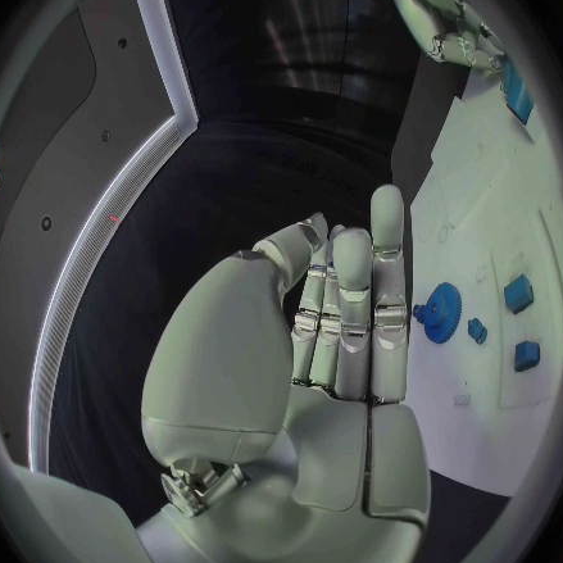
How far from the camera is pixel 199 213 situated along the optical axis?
85.7 centimetres

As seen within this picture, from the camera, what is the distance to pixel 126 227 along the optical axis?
889mm

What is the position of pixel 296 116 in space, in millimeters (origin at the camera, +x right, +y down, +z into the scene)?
(117, -930, 1006)

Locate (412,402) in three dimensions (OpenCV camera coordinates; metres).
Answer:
(0.178, 0.129, 0.174)

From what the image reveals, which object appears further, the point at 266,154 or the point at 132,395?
the point at 266,154

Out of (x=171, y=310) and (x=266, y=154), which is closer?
(x=171, y=310)

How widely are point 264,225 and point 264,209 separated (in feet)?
0.262

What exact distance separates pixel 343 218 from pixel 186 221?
82.2cm

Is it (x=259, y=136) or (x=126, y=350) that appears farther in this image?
(x=259, y=136)

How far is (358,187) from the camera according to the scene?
0.855 m

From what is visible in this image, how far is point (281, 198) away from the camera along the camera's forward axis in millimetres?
851

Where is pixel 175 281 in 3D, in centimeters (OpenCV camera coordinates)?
(-50.2, 0.0, 72.6)

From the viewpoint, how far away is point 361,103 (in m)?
0.764

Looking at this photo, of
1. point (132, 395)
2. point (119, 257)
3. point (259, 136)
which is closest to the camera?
point (132, 395)

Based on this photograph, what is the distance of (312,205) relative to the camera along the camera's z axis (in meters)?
0.824

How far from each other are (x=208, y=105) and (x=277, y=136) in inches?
29.97

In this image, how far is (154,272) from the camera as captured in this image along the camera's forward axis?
748 mm

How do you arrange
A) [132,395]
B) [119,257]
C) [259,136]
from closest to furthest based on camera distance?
[132,395]
[119,257]
[259,136]

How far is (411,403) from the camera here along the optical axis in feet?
0.576

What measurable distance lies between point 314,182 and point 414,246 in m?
0.718

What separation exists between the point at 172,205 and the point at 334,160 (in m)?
1.017

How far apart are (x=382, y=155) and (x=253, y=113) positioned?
98.9cm

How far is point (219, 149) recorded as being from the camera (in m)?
1.068
